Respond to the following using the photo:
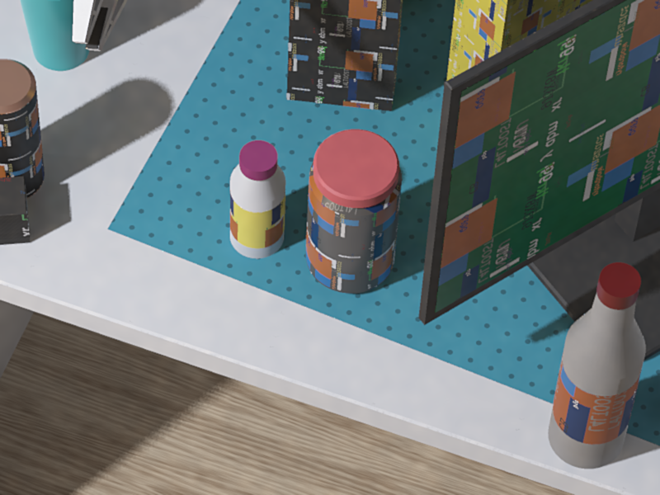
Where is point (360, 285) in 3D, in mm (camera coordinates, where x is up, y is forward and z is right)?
(-31, 2333, 24)

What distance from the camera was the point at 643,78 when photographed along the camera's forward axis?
2129mm

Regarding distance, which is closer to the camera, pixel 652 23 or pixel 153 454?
pixel 652 23

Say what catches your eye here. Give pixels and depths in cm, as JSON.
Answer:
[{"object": "jar", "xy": [353, 211], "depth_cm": 224.5}]

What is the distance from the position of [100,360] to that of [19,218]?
936 mm

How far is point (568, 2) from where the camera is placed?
2.33m

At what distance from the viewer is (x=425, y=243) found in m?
2.38

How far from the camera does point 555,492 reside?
318.5cm

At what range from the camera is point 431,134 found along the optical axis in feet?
7.99

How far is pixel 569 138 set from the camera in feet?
6.99

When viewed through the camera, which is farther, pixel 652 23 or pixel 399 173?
pixel 399 173

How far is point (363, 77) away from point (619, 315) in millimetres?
403

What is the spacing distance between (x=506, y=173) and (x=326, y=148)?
197mm

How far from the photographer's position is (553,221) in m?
2.22

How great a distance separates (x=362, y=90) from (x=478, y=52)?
5.08 inches

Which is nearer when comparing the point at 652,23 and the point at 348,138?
the point at 652,23

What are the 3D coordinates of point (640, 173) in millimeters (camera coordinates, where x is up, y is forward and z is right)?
(57, 2253, 241)

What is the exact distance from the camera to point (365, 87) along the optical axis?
7.942 ft
